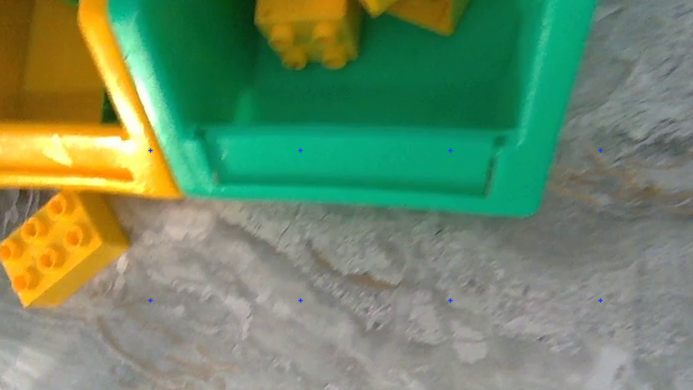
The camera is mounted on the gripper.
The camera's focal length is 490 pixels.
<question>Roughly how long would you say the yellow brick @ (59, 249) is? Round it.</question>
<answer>2 inches.</answer>
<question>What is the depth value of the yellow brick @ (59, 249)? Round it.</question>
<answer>I'd say 8 inches.</answer>
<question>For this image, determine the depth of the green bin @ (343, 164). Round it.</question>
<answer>Its depth is about 6 inches.</answer>
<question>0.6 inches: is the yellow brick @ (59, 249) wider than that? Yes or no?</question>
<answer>yes</answer>
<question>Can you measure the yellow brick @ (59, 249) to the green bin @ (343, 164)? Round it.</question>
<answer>It's about 5 inches.</answer>
